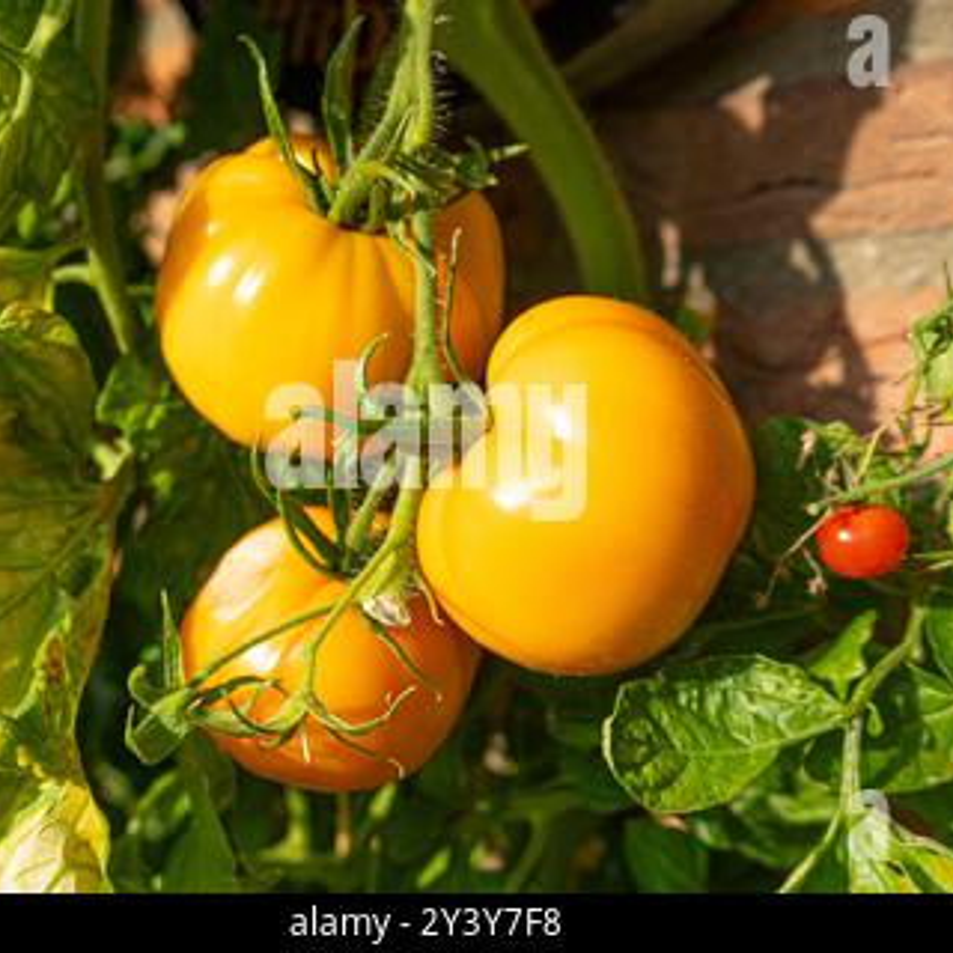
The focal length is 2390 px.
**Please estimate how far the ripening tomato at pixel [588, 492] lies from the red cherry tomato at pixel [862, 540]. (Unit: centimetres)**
6.6 centimetres

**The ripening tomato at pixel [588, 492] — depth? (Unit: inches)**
18.4 inches

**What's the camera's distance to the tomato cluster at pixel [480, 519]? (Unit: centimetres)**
46.7 centimetres

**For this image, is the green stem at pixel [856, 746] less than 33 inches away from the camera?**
yes

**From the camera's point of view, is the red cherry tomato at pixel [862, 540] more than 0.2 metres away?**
yes

